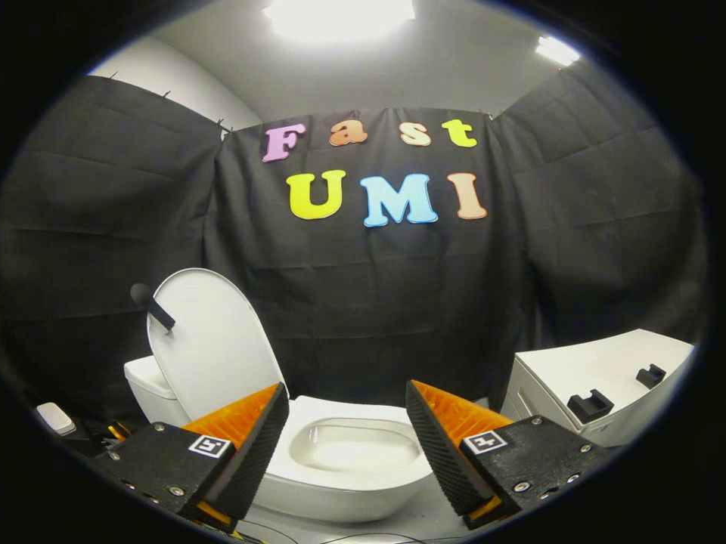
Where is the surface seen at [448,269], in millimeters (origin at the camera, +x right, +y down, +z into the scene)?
(418, -17, 1159)

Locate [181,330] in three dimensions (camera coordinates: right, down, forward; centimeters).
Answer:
(-33.4, 12.0, 35.5)

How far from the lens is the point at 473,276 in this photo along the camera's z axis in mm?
1155

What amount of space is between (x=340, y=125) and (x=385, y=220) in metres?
0.773

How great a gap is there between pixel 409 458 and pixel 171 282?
2.109 ft

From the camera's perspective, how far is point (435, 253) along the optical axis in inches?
45.85

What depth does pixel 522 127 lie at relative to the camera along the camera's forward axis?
1.086m

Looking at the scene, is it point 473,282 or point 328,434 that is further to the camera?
point 473,282

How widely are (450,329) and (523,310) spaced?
0.433 m

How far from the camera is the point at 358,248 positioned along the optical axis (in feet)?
3.863

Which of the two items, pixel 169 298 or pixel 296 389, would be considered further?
pixel 296 389

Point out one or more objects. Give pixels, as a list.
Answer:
- tank (150, 390)

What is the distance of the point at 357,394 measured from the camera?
3.736 ft

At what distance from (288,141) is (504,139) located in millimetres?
1346

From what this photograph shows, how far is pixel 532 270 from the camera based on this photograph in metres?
1.093

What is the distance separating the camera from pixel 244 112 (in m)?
1.841

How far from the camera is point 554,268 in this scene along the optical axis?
37.47 inches
